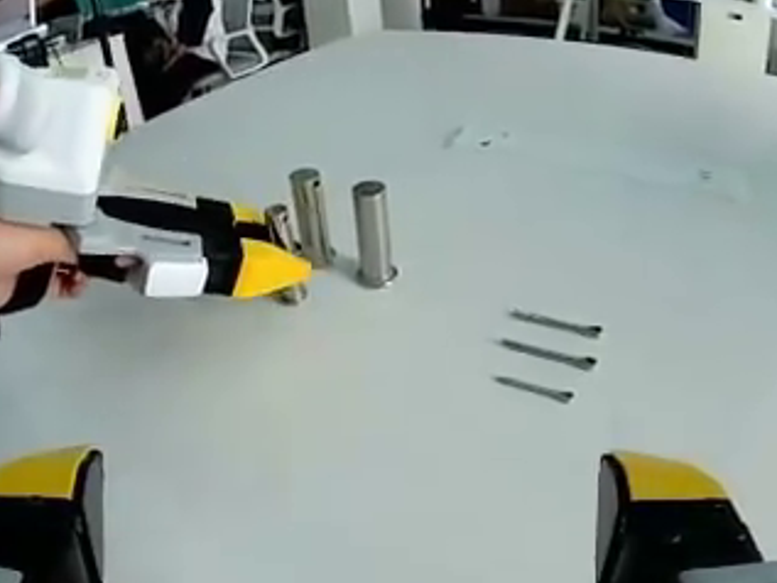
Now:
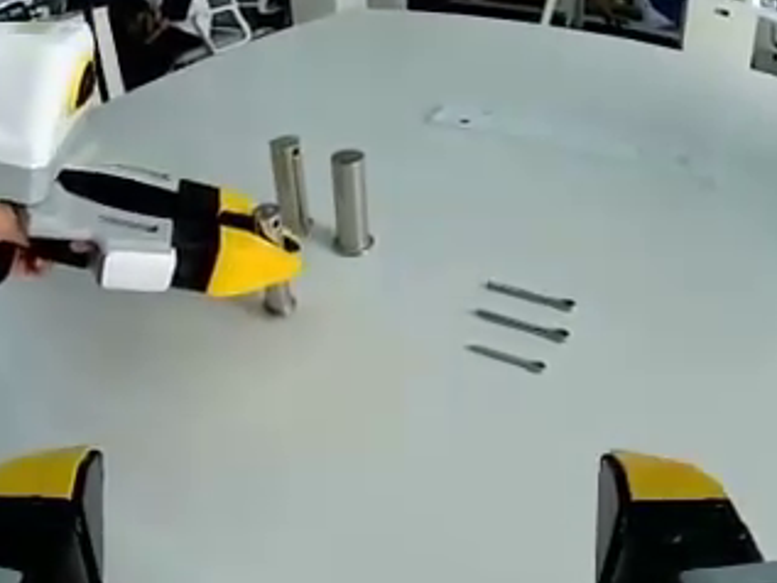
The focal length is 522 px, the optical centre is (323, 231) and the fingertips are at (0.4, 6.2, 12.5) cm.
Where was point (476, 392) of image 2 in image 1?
[502, 422]
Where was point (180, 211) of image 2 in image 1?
[204, 226]
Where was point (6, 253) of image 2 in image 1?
[44, 276]
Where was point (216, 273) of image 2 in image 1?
[240, 279]
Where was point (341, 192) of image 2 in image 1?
[364, 223]
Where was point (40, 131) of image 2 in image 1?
[87, 163]
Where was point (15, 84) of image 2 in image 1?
[64, 124]
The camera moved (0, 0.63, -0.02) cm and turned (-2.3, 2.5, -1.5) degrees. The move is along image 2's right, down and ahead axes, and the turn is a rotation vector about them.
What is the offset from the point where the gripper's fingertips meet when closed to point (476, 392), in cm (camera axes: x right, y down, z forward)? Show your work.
Match in image 1: (502, 422)
Lens distortion: too large to triangulate
Depth ≈ 22.7 cm
Right of the camera ≈ 7.1 cm
Down from the camera ≈ 7.5 cm
Offset = (right, down, depth) - fingertips = (7.1, 7.5, 22.7) - (0.4, 6.2, 12.5) = (6.7, 1.3, 10.2) cm
Between the fingers? no
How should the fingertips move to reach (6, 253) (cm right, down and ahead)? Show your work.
Match in image 1: (44, 276)
Lens distortion: too large to triangulate
Depth ≈ 21.2 cm
Right of the camera ≈ -14.9 cm
Down from the camera ≈ 1.0 cm
Offset = (right, down, depth) - fingertips = (-14.9, 1.0, 21.2) - (0.4, 6.2, 12.5) = (-15.3, -5.2, 8.7) cm
Between the fingers? no
